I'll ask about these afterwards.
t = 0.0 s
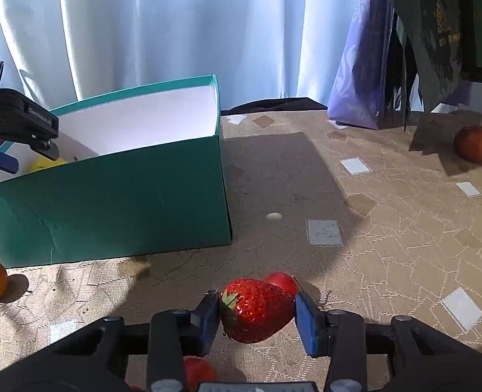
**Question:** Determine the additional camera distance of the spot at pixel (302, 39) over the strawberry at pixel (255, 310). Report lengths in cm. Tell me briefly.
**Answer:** Roughly 46.3 centimetres farther from the camera.

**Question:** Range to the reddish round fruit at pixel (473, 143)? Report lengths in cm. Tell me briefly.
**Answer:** About 37.1 centimetres.

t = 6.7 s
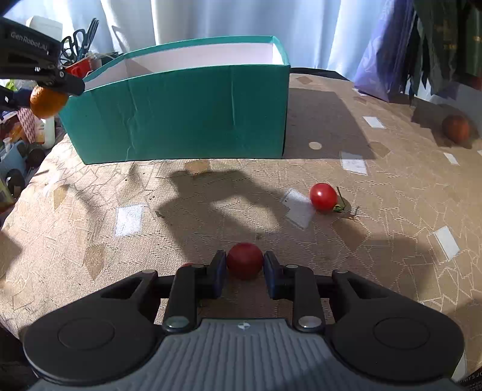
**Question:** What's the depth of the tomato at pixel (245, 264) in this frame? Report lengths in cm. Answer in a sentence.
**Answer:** That's 13.6 centimetres.

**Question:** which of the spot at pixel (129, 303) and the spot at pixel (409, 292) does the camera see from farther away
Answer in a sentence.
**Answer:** I'd go with the spot at pixel (409, 292).

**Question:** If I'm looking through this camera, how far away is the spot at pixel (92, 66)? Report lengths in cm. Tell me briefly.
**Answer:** 43.9 centimetres from the camera.

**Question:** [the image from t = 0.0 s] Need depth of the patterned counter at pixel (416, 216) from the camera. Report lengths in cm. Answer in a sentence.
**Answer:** That's 29.8 centimetres.

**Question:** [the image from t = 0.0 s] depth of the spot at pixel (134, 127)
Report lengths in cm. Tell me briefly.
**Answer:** Roughly 41.6 centimetres.

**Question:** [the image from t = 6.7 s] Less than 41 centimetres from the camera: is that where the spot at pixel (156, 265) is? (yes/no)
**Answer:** Yes.

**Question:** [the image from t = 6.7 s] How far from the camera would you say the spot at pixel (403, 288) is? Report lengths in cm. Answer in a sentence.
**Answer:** I'd say 15.1 centimetres.

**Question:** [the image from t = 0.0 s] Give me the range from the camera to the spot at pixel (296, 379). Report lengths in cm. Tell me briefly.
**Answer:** Looks like 17.6 centimetres.

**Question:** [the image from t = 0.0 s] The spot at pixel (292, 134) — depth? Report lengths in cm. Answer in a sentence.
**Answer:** The spot at pixel (292, 134) sits about 47.0 centimetres away.

